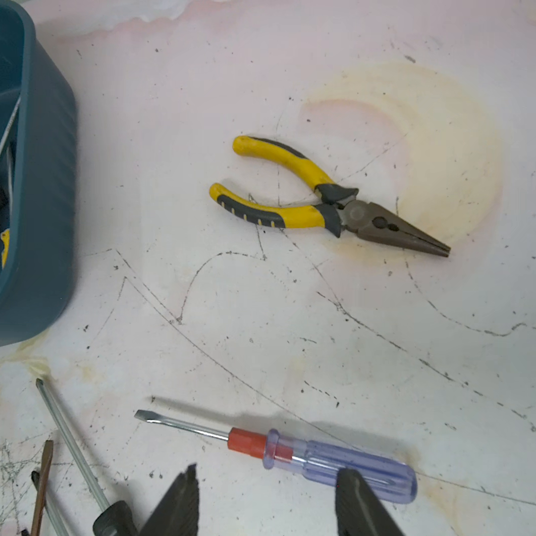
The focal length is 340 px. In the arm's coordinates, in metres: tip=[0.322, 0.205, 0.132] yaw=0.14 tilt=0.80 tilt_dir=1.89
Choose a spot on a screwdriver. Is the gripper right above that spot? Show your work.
Screwdriver: pixel (314, 459)
Where the gripper would land: (297, 454)
Error right in the image ≈ 0.009 m
Error up in the image ≈ -0.002 m
Image right, in the arm's axes = (cos(yaw), sin(yaw)) = (cos(0.14), sin(0.14)) = (0.990, 0.140)
Image up, in the arm's axes = (-sin(yaw), cos(yaw)) = (-0.140, 0.990)
Move = error right * image right + error up * image up = 0.009 * (0.990, 0.140) + (-0.002) * (-0.140, 0.990) = (0.009, -0.001) m
Goal = tip + move = (0.322, 0.205) + (0.009, -0.001) = (0.331, 0.204) m
Length of the move = sqrt(0.009^2 + (-0.001)^2) = 0.009 m
Lined up (within 0.02 m)? 0.009 < 0.02, so yes
